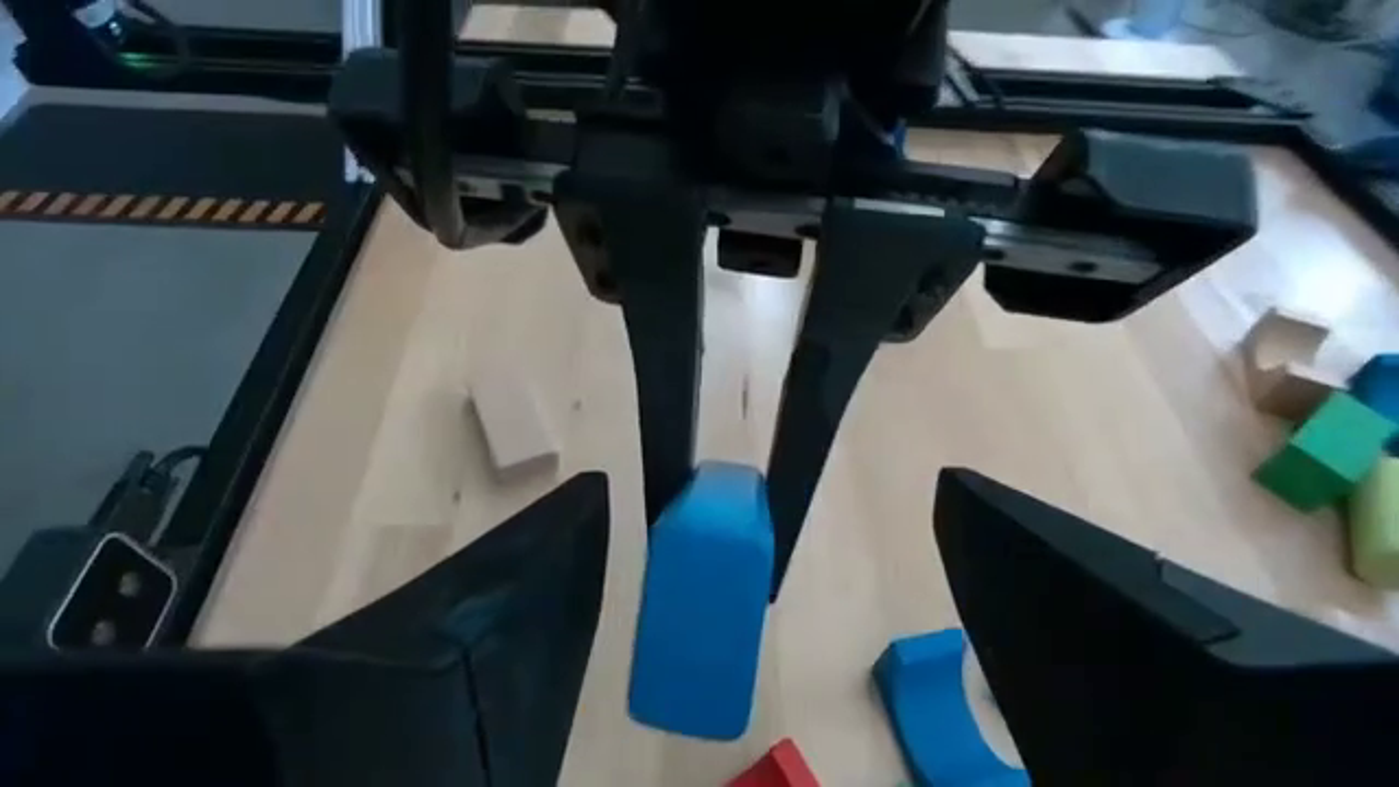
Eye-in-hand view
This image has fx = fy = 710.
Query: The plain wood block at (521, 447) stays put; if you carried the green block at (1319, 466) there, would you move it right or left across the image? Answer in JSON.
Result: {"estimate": "left"}
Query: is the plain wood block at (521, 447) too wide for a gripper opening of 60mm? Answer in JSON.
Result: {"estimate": false}
